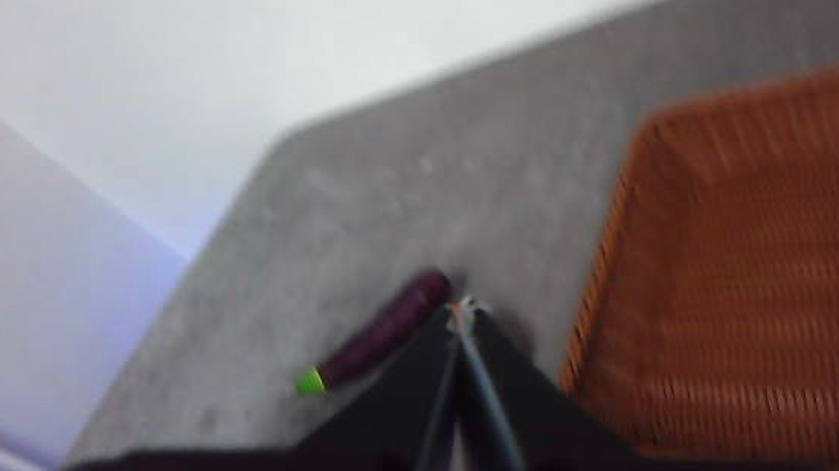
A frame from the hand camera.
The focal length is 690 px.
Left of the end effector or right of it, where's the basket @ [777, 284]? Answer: right
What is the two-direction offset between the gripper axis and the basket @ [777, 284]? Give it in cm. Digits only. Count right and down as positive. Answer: 19.3, 13.9
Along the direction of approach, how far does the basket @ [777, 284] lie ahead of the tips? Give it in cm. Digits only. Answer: 26.4
